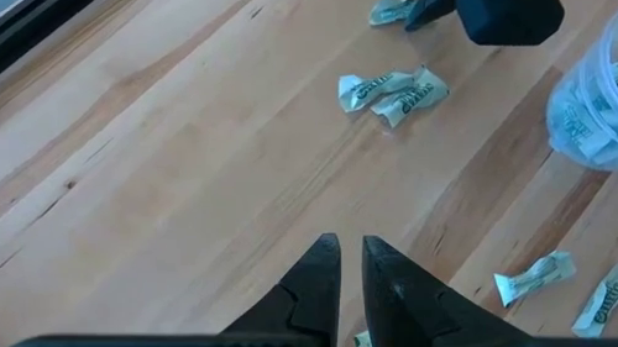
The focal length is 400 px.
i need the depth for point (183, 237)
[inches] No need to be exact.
~11 in.
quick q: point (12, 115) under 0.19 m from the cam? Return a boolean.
False
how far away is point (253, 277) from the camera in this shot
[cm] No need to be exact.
~28 cm.
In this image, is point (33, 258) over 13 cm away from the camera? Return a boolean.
True
